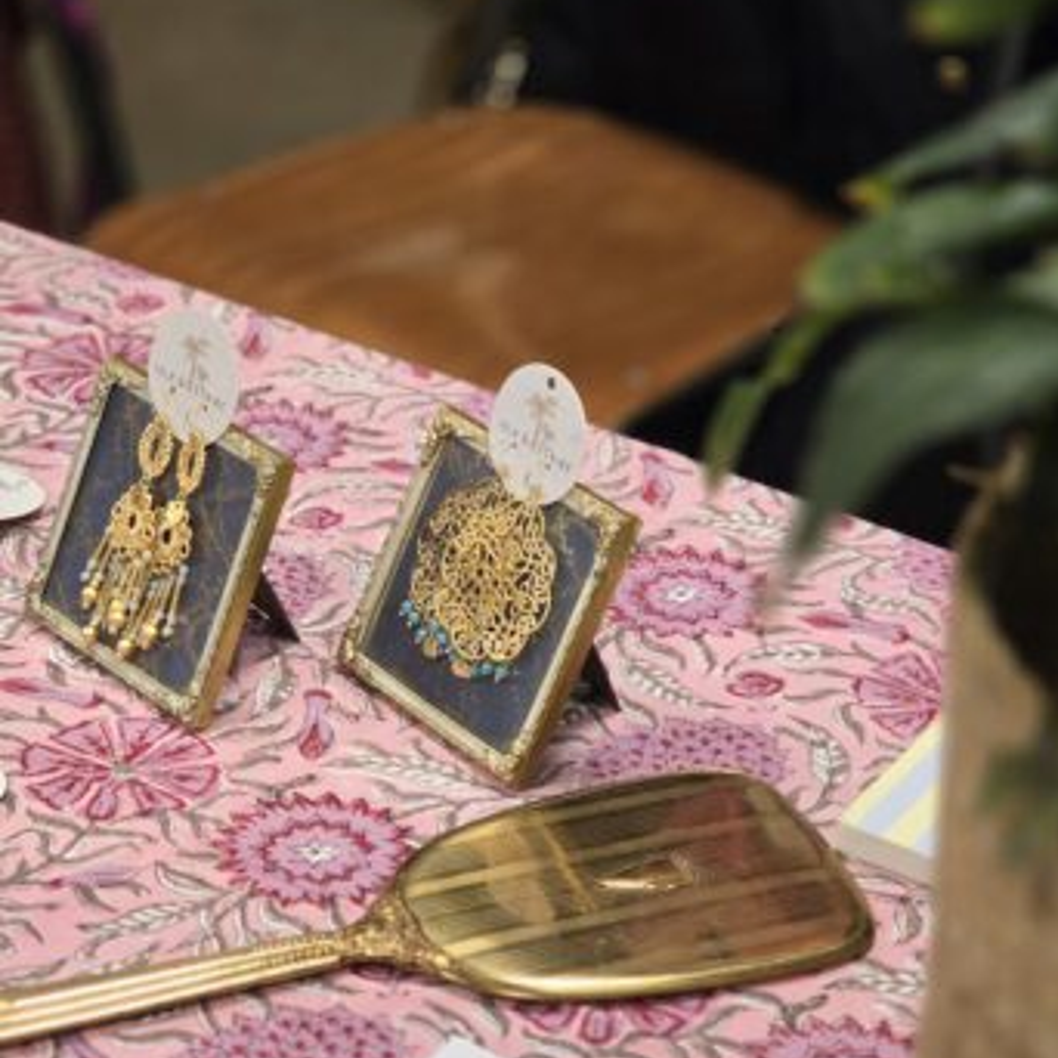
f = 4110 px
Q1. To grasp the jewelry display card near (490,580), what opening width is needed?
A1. Approx. 0.08 m.

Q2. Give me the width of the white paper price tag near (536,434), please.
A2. Approx. 0.03 m.

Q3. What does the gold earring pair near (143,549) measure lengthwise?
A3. Approx. 0.08 m.

